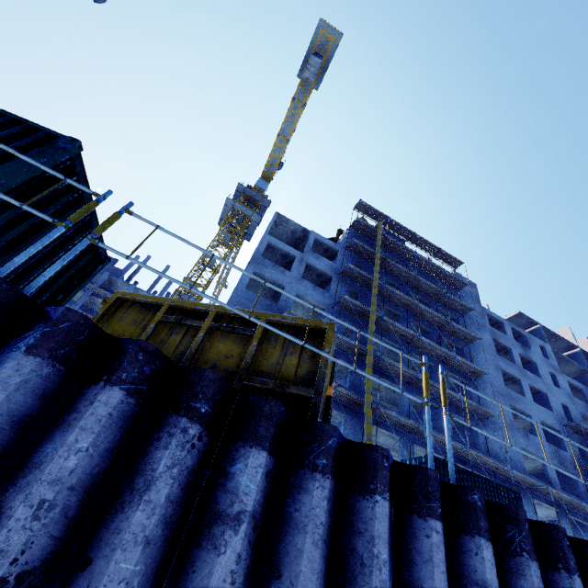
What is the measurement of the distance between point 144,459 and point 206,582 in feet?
2.31

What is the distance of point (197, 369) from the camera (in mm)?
2137

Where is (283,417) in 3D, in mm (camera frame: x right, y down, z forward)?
(-80, 937, 2229)

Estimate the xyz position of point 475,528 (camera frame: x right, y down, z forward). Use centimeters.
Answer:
(146, 189, 237)

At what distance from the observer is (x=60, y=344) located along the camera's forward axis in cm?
183

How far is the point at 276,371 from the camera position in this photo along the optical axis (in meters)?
3.69

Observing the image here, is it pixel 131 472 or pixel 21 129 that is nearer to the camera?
pixel 131 472

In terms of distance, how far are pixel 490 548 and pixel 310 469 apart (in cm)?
162

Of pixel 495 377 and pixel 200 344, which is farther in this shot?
pixel 495 377

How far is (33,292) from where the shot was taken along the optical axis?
440cm

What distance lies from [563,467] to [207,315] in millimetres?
38257

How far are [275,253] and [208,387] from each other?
26657mm

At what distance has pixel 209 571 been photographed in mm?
1558

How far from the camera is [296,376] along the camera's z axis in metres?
3.63

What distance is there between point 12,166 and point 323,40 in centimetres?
4618

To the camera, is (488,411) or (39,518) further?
(488,411)

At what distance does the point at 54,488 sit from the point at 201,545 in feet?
2.72

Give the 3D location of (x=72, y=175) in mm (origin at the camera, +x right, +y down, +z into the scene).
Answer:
(-3202, -1704, 4242)

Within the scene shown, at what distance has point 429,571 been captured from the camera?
2037 mm

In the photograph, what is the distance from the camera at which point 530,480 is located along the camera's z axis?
22.9m

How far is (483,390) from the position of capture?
1115 inches

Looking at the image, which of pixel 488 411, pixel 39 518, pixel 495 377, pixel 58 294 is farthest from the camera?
pixel 495 377

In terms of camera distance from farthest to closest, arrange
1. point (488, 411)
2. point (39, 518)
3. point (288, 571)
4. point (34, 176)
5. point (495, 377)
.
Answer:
point (495, 377)
point (488, 411)
point (34, 176)
point (288, 571)
point (39, 518)
